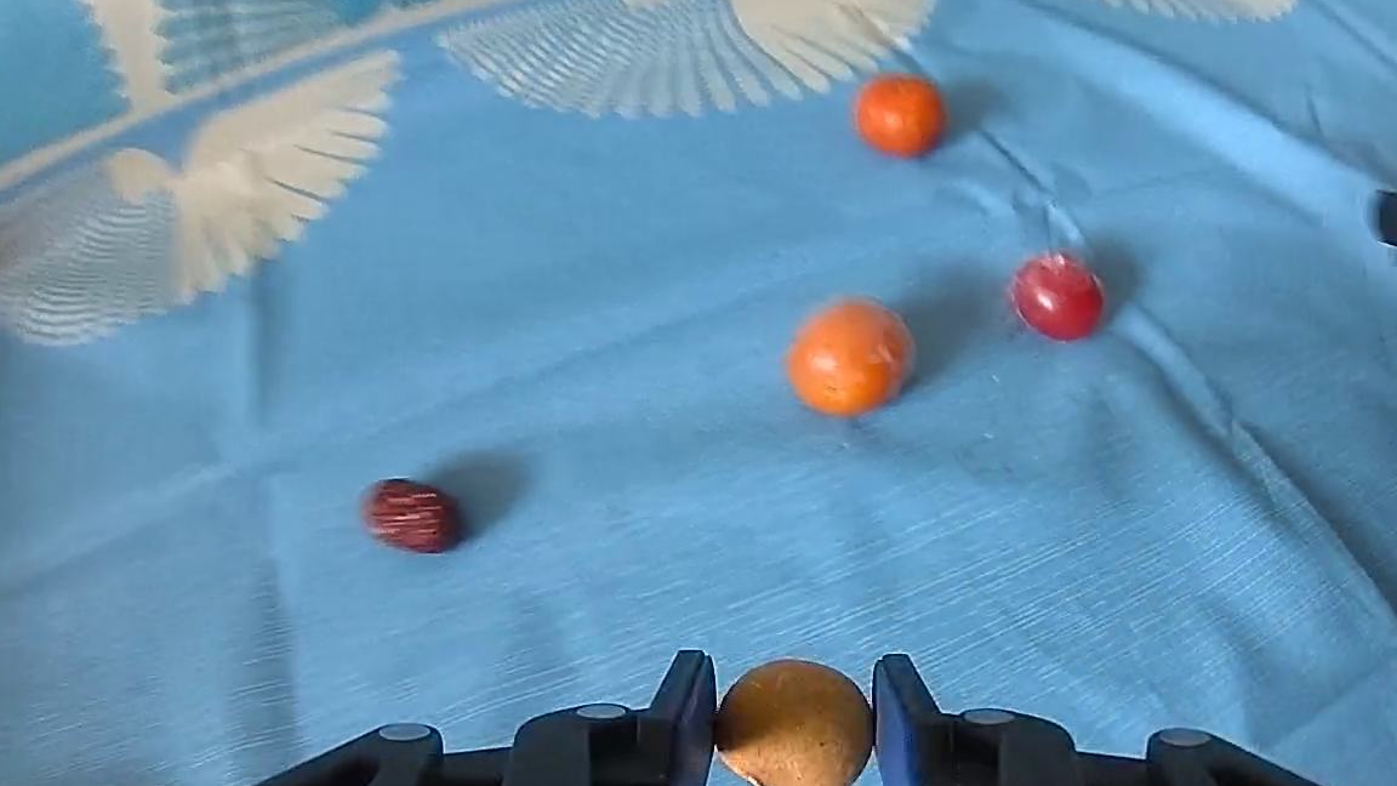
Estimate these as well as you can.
**Question:** the depth at the blue cloth at column 1299, row 513?
a) 26.3 centimeters
b) 54.6 centimeters
c) 18.3 centimeters
d) 37.9 centimeters
**Answer:** a) 26.3 centimeters

**Question:** Let's figure out how wide the orange fruit at column 848, row 360 is.
a) 10.4 centimeters
b) 17.0 centimeters
c) 6.4 centimeters
d) 4.0 centimeters
**Answer:** d) 4.0 centimeters

